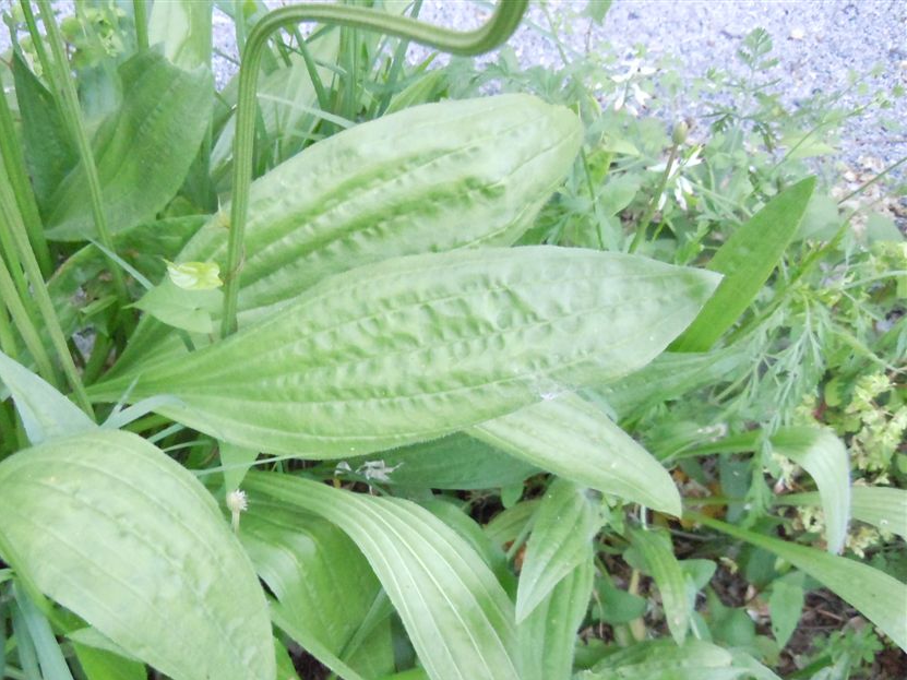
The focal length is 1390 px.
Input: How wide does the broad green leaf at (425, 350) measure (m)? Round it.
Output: 0.05 m.
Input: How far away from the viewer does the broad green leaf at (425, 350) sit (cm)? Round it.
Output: 38 cm.
